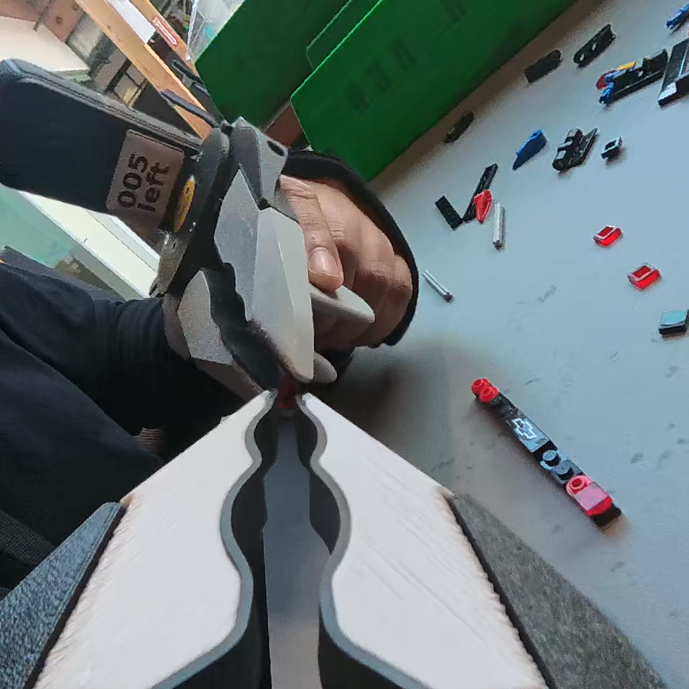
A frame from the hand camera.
| the black strip at pixel (543,448) depth value (m) | 0.189 |
| camera range gap point (289,28) over point (20,177) (m) | 0.482 |
| farther from camera (point (603,585) vs point (217,597)) | point (603,585) |
| point (634,505) observed depth (m) | 0.163 |
| point (529,379) distance to camera (m) | 0.230 |
| Euclidean distance point (634,505) to the black strip at pixel (543,448) (m) | 0.034 |
| point-to-point distance point (529,379)–point (603,585) (m) | 0.096 |
| camera depth of point (631,72) (m) | 0.341 |
